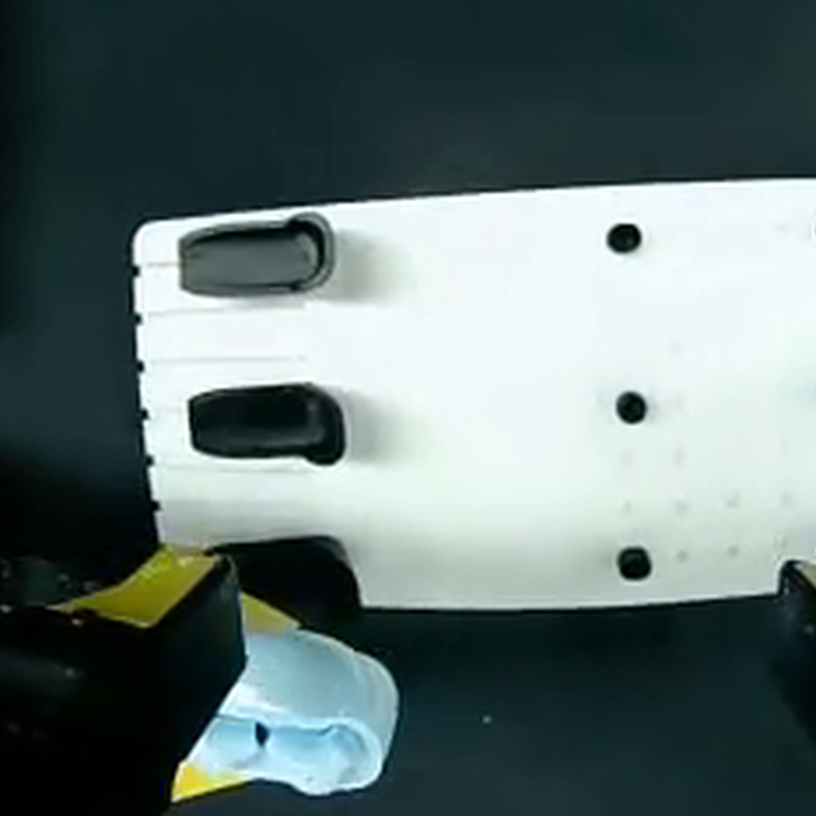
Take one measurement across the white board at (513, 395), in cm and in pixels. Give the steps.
Real size ≈ 15.8 cm
Edge pixels: (503, 193), (525, 606)
Size in the image = √((525 − 503)² + (606 − 193)²) = 414 px
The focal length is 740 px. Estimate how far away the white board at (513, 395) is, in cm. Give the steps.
Distance from the camera = focal length × real size / size in the image = 740 × 15.8 / 414 = 28.2 cm
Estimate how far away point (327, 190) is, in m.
0.283
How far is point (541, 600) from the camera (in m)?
0.269
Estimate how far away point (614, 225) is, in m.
0.256
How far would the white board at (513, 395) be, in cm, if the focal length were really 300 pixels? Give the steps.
Distance from the camera = focal length × real size / size in the image = 300 × 15.8 / 414 = 11.4 cm
